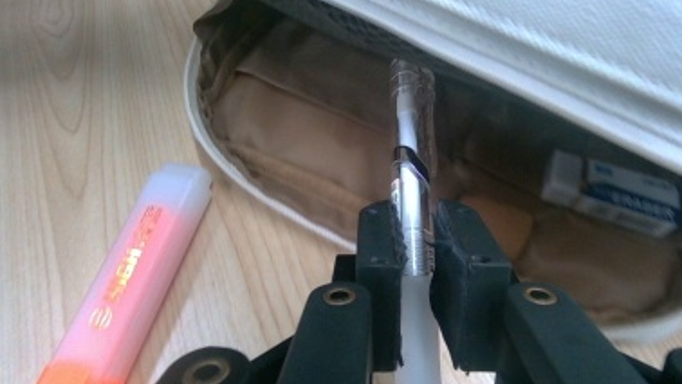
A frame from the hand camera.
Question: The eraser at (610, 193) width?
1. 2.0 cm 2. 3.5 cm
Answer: 1

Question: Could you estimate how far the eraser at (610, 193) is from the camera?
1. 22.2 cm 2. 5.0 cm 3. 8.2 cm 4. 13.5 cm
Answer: 4

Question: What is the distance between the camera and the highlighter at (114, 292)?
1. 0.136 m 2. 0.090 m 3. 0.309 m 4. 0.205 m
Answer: 1

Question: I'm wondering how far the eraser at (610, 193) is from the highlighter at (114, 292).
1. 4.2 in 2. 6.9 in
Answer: 2

